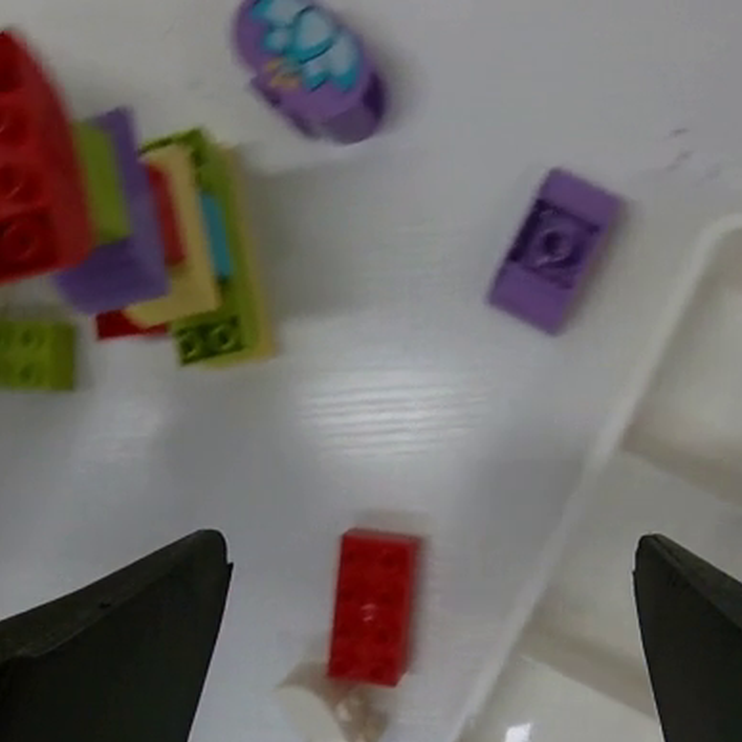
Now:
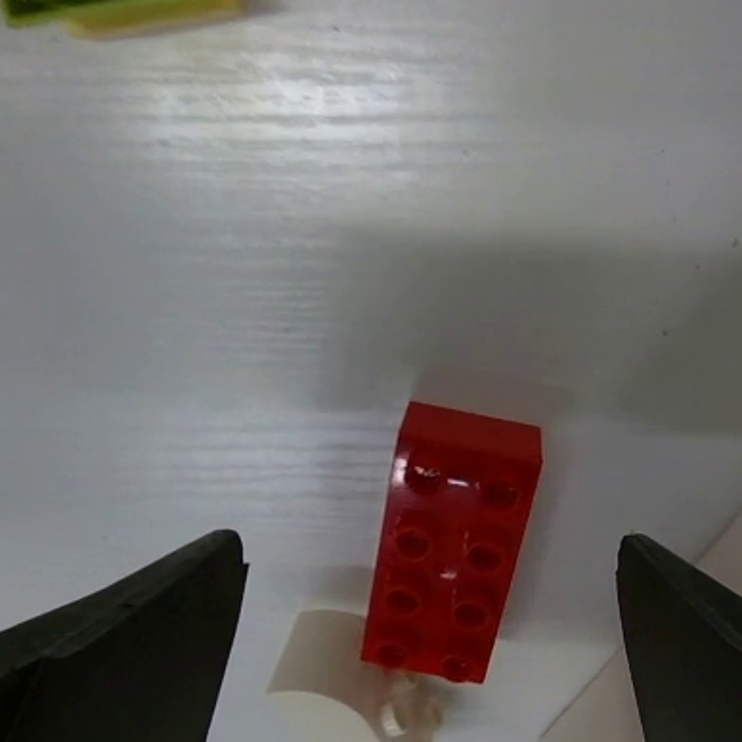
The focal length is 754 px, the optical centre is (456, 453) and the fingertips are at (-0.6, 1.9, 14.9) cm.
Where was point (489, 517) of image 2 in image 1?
[385, 575]
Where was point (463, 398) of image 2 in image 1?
[377, 523]
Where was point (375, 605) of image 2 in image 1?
[332, 640]
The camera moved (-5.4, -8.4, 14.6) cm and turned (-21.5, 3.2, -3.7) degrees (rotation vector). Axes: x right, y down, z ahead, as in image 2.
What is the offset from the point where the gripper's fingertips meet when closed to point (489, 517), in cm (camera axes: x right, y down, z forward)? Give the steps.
Same point in image 1: (385, 575)
Lens distortion: small
Corrected for the turn = (385, 575) rotated by (21.5, -3.2, 3.7) degrees = (342, 282)
Disparity in y = 282 - 517 = -235 px
Pixels from centre = 282 - 453 = -171 px
Depth = (focal length · move down - pixels from centre · move ahead) / disparity = (754 · (-8.4) - (-171) · 14.6) / (-235) = (-6333.6 - (-2496.6)) / (-235) = -3837 / (-235) = 16.3 cm
Right of the camera = (x - centre x) · depth / focal length = (489 - 456) · 16.3 / 754 = 0.7 cm
Down from the camera = (y - centre y) · depth / focal length = (517 - 453) · 16.3 / 754 = 1.4 cm
From the fingertips = (right, down, depth) - fingertips = (0.7, 1.4, 16.3) - (-0.6, 1.9, 14.9) = (1.3, -0.5, 1.4) cm
If I closed now, would that point be between the fingertips? maybe
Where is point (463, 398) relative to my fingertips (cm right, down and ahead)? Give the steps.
Same point in image 1: (377, 523)
Lens distortion: small
Corrected for the turn = (377, 523) rotated by (21.5, -3.2, 3.7) degrees = (335, 226)
Disparity in y = 226 - 398 = -172 px
Pixels from centre = 226 - 453 = -227 px
Depth = (focal length · move down - pixels from centre · move ahead) / disparity = (754 · (-8.4) - (-227) · 14.6) / (-172) = (-6333.6 - (-3314.2)) / (-172) = -3019.4 / (-172) = 17.6 cm
Right of the camera = (x - centre x) · depth / focal length = (463 - 456) · 17.6 / 754 = 0.2 cm
Down from the camera = (y - centre y) · depth / focal length = (398 - 453) · 17.6 / 754 = -1.3 cm
From the fingertips = (right, down, depth) - fingertips = (0.2, -1.3, 17.6) - (-0.6, 1.9, 14.9) = (0.8, -3.2, 2.7) cm
If I closed now, would that point be between the fingertips? no
